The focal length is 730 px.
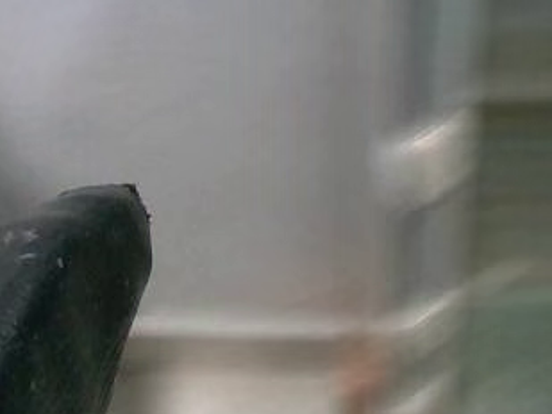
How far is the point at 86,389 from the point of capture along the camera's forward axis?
83 millimetres

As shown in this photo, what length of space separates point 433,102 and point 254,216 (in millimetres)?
638

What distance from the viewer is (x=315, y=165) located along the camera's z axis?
34.85 inches

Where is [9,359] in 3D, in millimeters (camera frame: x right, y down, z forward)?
(-23, 13, 65)

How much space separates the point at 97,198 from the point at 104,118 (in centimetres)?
82.6

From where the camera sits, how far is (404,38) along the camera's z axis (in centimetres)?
30.4

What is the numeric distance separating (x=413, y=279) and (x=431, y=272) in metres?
0.01

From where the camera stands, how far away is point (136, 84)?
86.2 cm

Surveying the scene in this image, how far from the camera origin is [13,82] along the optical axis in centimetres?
88.3

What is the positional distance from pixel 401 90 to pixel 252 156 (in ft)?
1.89

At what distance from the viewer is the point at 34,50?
856 millimetres

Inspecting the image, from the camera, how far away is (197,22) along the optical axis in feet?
2.66

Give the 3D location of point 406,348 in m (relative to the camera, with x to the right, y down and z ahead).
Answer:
(0.074, 0.080, 0.412)

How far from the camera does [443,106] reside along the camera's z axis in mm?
315

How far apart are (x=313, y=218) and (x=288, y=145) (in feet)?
0.35

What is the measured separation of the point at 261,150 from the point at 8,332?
82.3 centimetres

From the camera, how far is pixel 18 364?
0.07 meters

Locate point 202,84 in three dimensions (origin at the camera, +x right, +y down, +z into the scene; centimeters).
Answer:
(-8.4, -14.3, 85.1)
